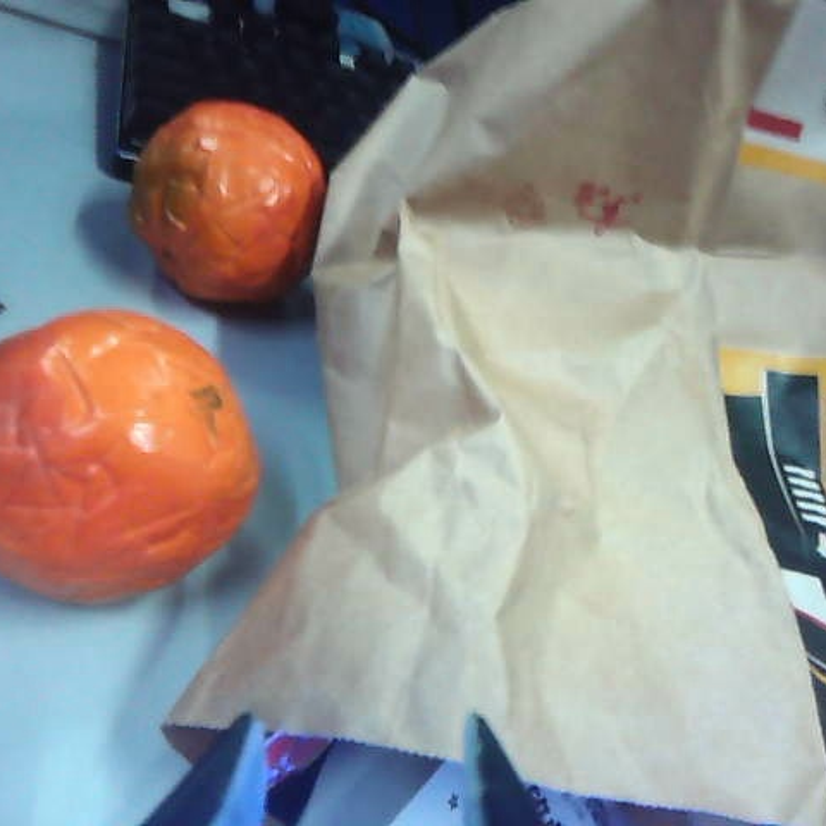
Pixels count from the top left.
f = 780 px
The black keyboard at (217, 62) is to the right of the end effector, true?
=> no
How much approach distance remains between the fingertips and the black keyboard at (217, 62)?
=> 36.1 cm
